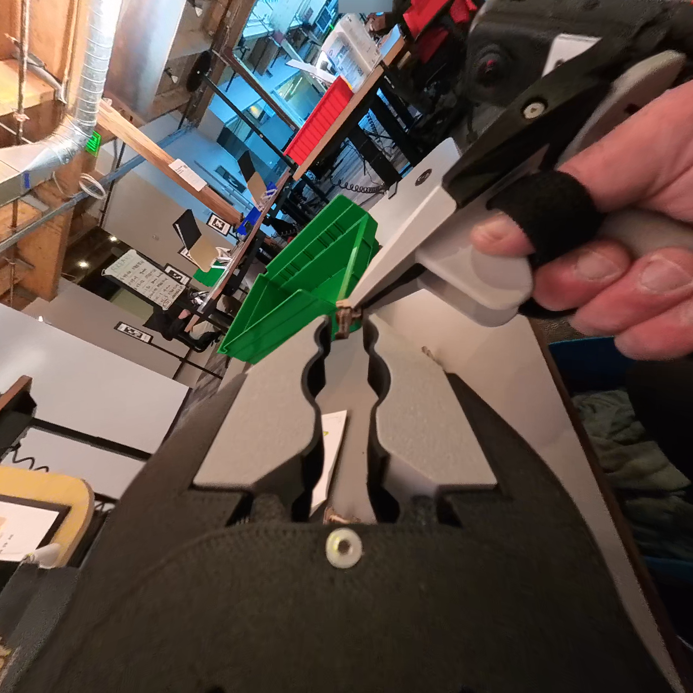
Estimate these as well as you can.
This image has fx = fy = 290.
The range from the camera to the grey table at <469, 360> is 24.0 centimeters.
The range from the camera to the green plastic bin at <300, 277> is 60.8 centimeters.
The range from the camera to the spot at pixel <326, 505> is 27.5 centimeters.
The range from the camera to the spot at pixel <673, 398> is 23.4 centimeters.
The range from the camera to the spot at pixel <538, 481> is 6.3 centimeters.
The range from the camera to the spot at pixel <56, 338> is 385.9 centimeters.
